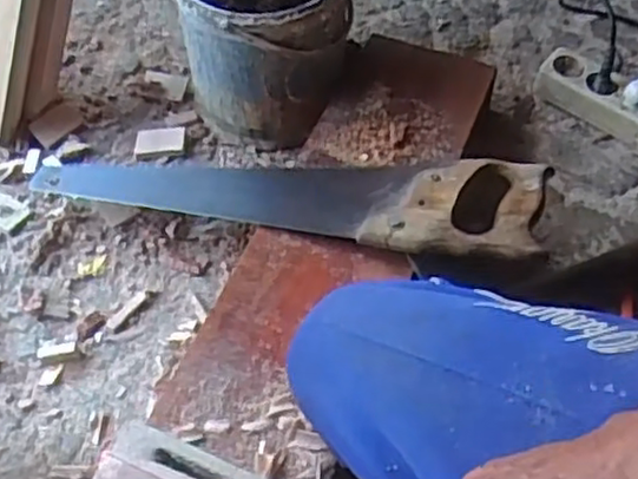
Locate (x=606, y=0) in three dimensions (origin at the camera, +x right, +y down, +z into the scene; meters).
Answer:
(0.387, -0.321, 1.059)

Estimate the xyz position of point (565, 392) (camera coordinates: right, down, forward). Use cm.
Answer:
(14.6, 9.0, 47.5)

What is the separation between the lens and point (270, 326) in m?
0.706

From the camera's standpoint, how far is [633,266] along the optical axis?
79.4 cm

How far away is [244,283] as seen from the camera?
2.399 ft

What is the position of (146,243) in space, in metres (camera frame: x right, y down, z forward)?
(-0.175, 0.004, 0.834)

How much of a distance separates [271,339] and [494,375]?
0.247 meters

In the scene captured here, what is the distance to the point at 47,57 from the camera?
0.898 meters

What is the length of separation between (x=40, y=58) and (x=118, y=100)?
0.100 metres

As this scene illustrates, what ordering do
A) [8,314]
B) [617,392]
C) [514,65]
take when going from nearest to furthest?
[617,392] → [8,314] → [514,65]

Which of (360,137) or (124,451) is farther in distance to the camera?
(360,137)

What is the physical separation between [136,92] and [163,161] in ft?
0.404

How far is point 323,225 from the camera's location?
74.9 centimetres

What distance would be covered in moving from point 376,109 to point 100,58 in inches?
14.87

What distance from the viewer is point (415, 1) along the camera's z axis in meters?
1.064

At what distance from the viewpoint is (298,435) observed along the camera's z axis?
641mm

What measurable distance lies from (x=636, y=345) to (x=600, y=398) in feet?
0.165

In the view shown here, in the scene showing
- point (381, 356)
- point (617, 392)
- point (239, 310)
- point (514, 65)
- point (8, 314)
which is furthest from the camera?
point (514, 65)

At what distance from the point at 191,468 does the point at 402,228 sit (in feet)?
0.922

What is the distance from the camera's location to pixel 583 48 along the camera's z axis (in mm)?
1010

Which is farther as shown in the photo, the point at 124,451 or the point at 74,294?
the point at 74,294

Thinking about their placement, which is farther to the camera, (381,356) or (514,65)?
(514,65)

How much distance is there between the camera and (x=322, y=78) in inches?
33.30
